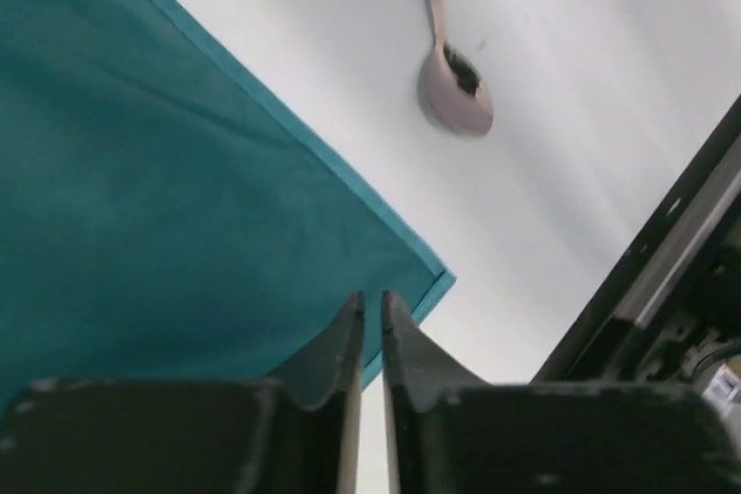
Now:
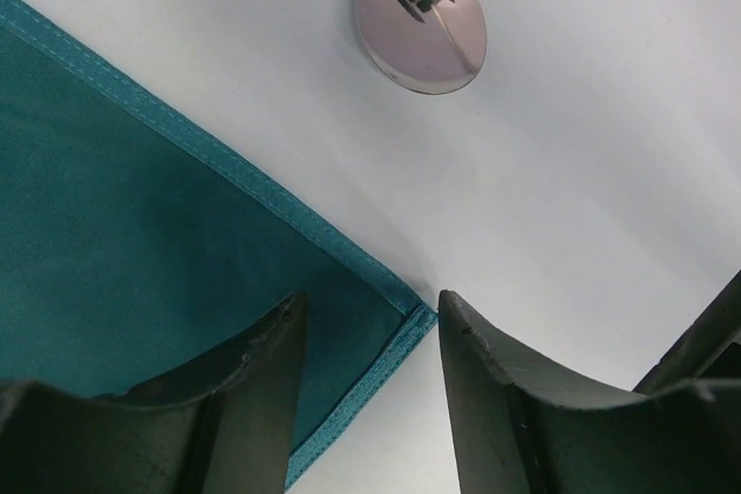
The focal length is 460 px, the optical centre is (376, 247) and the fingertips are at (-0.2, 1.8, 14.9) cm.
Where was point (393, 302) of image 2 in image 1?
[430, 268]
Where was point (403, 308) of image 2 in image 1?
[435, 272]
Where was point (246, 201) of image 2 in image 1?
[351, 197]
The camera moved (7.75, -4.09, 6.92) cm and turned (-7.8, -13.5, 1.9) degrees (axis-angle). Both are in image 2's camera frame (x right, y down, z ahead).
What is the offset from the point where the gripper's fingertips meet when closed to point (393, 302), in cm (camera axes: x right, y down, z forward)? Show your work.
Match in image 1: (430, 268)
Lens distortion: small
With the camera's turn undone = (430, 268) rotated by (7.8, 13.5, -1.9) degrees = (545, 201)
Disparity in x = 545 - 393 = 152 px
Pixels from centre = 545 - 376 = 169 px
Depth = (focal length * move right - pixels from centre * move ahead) / disparity = (460 * 7.75 - 169 * 6.92) / 152 = (3565 - 1169.48) / 152 = 2395.52 / 152 = 15.8 cm
Right of the camera = (x - centre x) * depth / focal length = (393 - 376) * 15.8 / 460 = 0.6 cm
Down from the camera = (y - centre y) * depth / focal length = (302 - 247) * 15.8 / 460 = 1.9 cm
Offset = (right, down, depth) - fingertips = (0.6, 1.9, 15.8) - (-0.2, 1.8, 14.9) = (0.8, 0.1, 0.9) cm
Would the fingertips close on that exact spot? yes
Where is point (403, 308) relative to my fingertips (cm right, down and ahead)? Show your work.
Match in image 1: (435, 272)
Lens distortion: small
With the camera's turn undone = (435, 272) rotated by (7.8, 13.5, -1.9) degrees = (551, 205)
Disparity in x = 551 - 403 = 148 px
Pixels from centre = 551 - 376 = 175 px
Depth = (focal length * move right - pixels from centre * move ahead) / disparity = (460 * 7.75 - 175 * 6.92) / 148 = (3565 - 1211) / 148 = 2354 / 148 = 15.9 cm
Right of the camera = (x - centre x) * depth / focal length = (403 - 376) * 15.9 / 460 = 0.9 cm
Down from the camera = (y - centre y) * depth / focal length = (308 - 247) * 15.9 / 460 = 2.1 cm
Offset = (right, down, depth) - fingertips = (0.9, 2.1, 15.9) - (-0.2, 1.8, 14.9) = (1.1, 0.3, 1.0) cm
Would the fingertips close on that exact spot? yes
